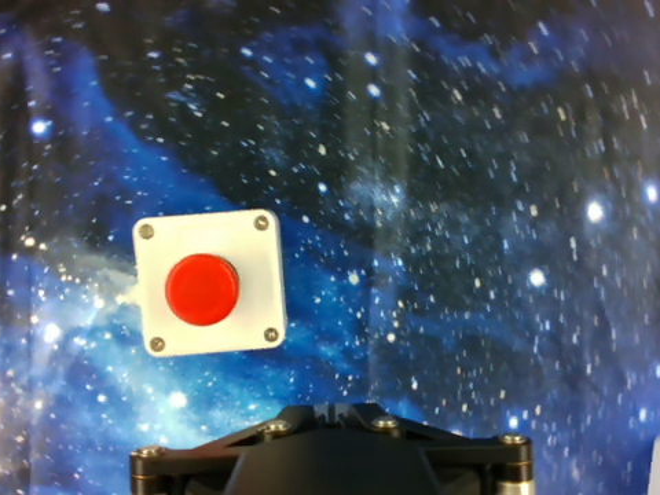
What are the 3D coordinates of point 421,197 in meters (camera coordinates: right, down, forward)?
(0.057, -0.032, 0.390)

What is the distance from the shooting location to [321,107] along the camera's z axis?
394 mm

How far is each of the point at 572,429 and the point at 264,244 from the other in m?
0.22

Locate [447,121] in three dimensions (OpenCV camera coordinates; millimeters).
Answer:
(74, -79, 391)

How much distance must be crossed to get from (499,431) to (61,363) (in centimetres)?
27.5

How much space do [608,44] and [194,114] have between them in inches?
10.36

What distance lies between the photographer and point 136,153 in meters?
0.39

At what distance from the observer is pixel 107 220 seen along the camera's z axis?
391 millimetres

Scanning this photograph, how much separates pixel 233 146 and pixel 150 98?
6.0 cm

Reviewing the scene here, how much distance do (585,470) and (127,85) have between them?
14.67 inches

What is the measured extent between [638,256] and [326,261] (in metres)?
0.19

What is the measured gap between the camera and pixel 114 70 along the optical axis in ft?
1.29

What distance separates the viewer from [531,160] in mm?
389

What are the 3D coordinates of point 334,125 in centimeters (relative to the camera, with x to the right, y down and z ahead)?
(0.3, -7.7, 39.3)

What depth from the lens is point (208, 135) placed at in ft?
1.29

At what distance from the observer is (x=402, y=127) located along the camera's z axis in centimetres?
39.1

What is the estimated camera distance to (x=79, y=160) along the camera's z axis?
392 mm

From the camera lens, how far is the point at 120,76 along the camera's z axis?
39.4 cm
